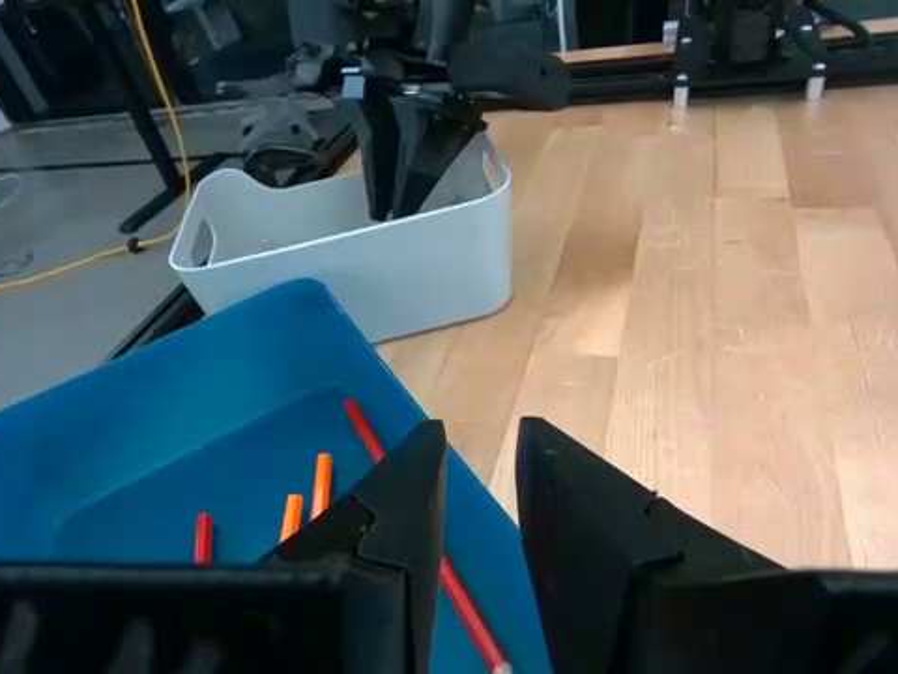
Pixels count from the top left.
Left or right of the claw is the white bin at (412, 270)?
left
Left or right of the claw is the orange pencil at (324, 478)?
left
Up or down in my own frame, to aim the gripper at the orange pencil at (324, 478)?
down
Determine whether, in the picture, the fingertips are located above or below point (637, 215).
below
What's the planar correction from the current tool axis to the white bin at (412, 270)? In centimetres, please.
2.0 cm to the left, then 2.1 cm down
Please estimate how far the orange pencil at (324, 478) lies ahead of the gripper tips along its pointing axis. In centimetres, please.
about 15.1 cm
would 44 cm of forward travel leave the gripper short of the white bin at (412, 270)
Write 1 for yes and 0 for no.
0
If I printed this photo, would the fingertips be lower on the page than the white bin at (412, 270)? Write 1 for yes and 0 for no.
1
